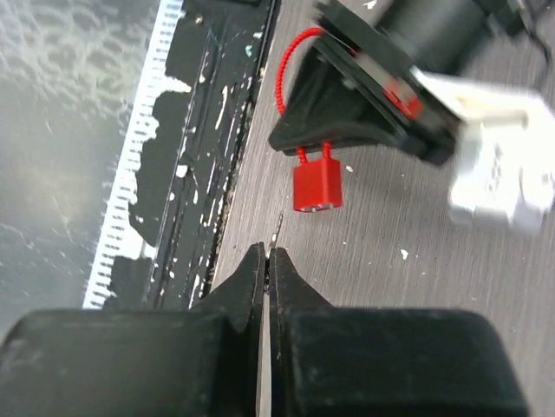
| estimated 3D distance, the spot at x=244, y=68 to the spot at x=225, y=27 (centimetres) | 5 |
| the spot at x=244, y=68 range from camera (centimetres) | 39 |
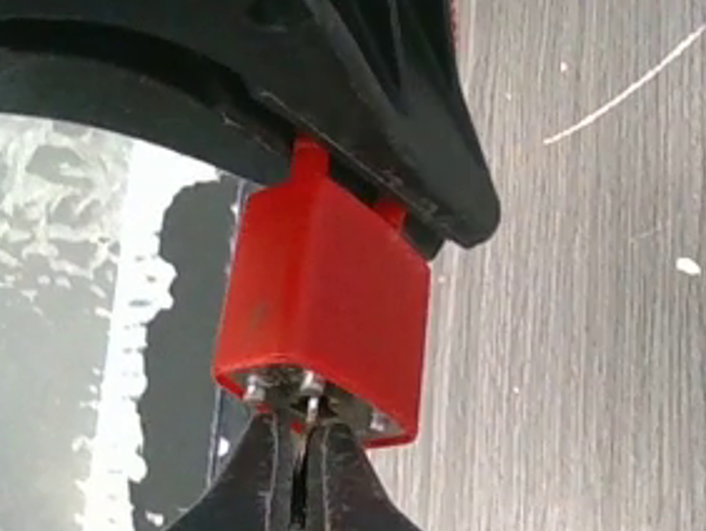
| estimated 3D distance, the spot at x=364, y=151 to the spot at x=489, y=384 (centimetres) | 22 |
| the spot at x=244, y=276 range from camera (centimetres) | 14 |
